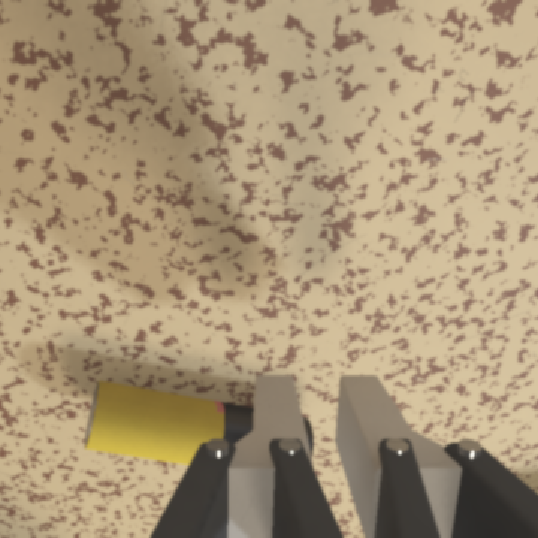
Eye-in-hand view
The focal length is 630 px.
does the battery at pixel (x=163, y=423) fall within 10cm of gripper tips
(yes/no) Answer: Yes
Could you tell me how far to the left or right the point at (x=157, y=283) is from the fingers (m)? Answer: It comes to 0.042m to the left.
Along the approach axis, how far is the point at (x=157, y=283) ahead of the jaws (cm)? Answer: Around 1.6cm forward.
